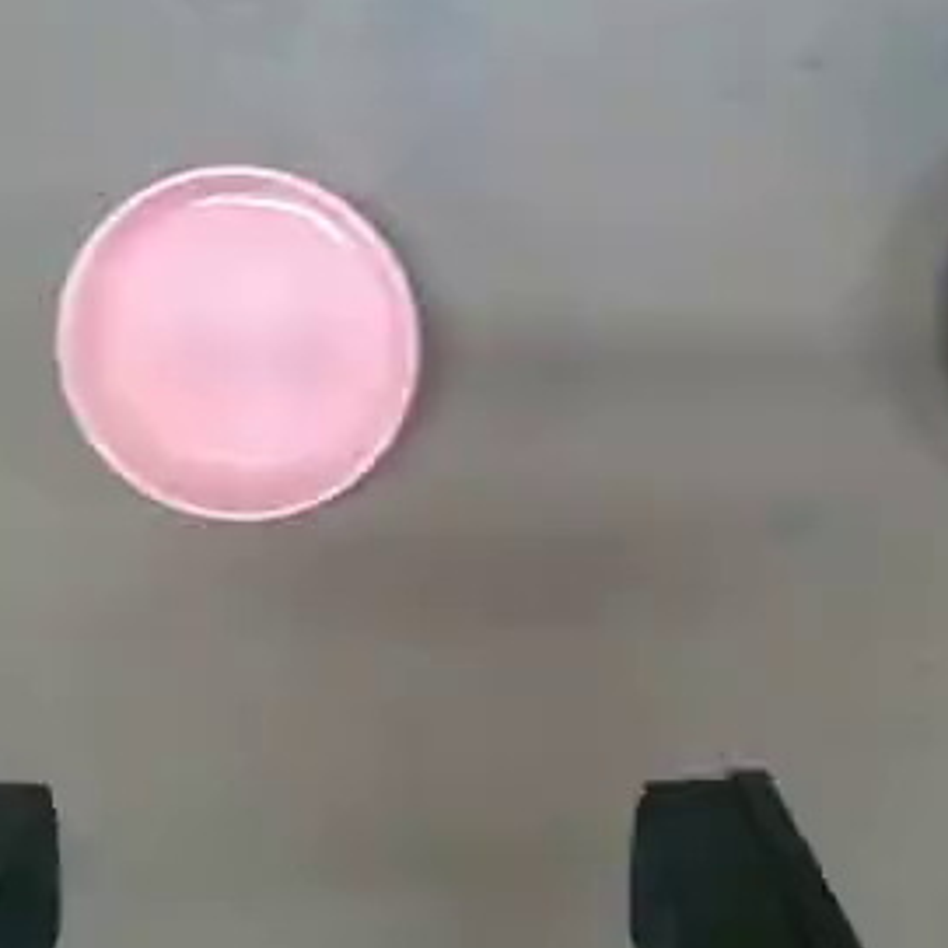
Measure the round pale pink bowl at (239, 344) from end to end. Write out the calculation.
Actual span ≈ 13.7 cm
Edge pixels: (57, 342), (421, 342)
Span in pixels = 421 - 57 = 364 px
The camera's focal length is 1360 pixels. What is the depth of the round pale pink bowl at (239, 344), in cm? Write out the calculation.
Depth = focal length * actual span / span in pixels = 1360 * 13.7 / 364 = 51.2 cm
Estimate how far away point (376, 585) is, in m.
0.581
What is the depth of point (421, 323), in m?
0.559
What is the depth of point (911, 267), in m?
0.554
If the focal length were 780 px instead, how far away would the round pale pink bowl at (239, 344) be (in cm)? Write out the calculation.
Depth = focal length * actual span / span in pixels = 780 * 13.7 / 364 = 29.4 cm
